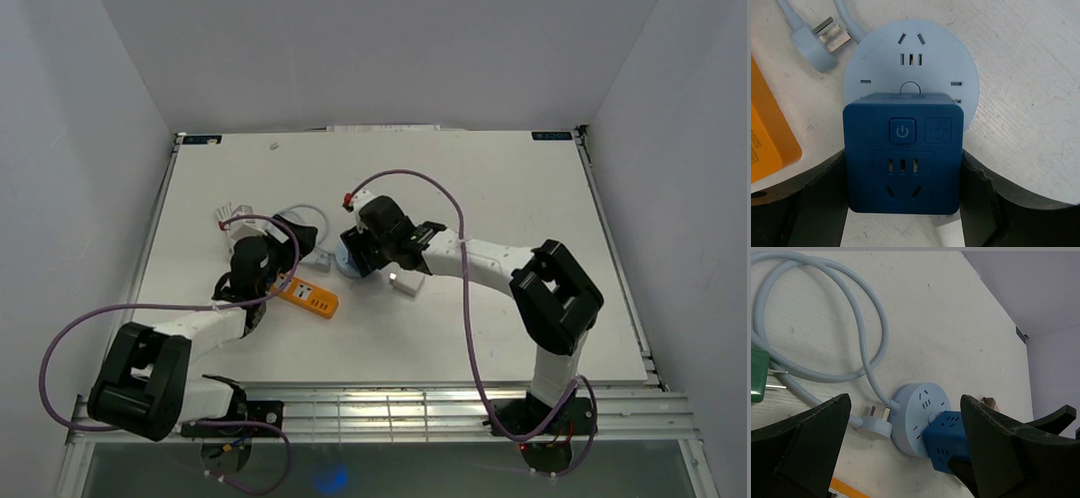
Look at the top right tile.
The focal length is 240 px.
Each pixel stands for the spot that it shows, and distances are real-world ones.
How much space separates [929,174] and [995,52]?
0.429 feet

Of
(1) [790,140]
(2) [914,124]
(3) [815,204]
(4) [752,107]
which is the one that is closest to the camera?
(3) [815,204]

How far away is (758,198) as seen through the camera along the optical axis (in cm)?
7.0

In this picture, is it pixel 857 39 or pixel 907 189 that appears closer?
pixel 907 189

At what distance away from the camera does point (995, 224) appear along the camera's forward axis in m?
0.074

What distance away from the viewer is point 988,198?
0.082 metres

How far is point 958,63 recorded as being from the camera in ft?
0.553

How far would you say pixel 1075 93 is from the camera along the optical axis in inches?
7.87

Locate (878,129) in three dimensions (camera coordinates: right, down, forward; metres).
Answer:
(-0.018, 0.003, 0.114)

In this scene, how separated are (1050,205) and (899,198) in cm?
7.4

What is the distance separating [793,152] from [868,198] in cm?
11.2

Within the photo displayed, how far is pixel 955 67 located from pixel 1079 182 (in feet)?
0.507

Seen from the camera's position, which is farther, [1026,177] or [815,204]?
[1026,177]

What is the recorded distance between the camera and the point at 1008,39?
0.643 feet

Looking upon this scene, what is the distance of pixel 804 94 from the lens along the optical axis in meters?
0.207

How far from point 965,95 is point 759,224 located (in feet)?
0.474

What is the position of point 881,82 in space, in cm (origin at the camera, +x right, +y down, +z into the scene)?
(-2.4, -2.9, 17.2)

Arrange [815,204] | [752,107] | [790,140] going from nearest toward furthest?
[815,204]
[752,107]
[790,140]

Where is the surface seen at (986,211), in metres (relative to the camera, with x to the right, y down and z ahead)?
(0.025, 0.031, 0.084)

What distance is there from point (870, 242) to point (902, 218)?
0.039 m

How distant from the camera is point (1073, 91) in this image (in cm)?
20.0

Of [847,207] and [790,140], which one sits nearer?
[847,207]

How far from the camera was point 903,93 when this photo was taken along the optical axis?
0.167m
